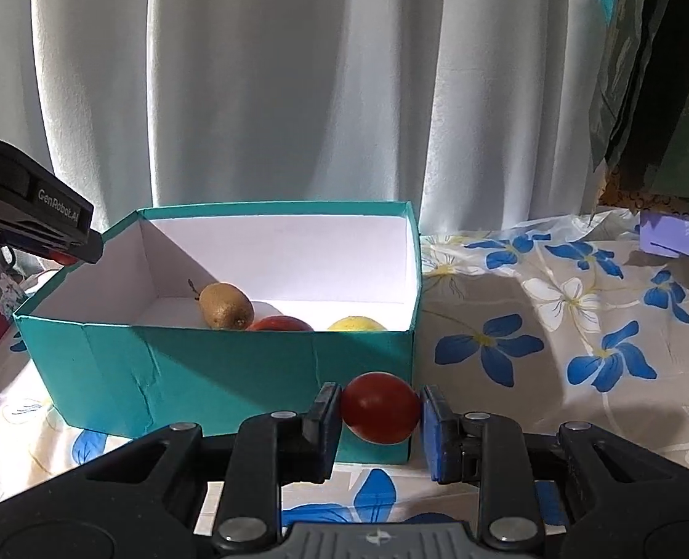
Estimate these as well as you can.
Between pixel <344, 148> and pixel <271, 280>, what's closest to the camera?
Pixel <271, 280>

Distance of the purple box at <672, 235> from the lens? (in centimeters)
38.9cm

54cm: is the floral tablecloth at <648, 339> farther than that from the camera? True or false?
False

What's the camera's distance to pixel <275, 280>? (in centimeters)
46.6cm

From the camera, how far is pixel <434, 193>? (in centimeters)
58.2cm

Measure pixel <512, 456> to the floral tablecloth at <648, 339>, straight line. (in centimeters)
38.2cm

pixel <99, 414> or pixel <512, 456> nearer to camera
Pixel <512, 456>

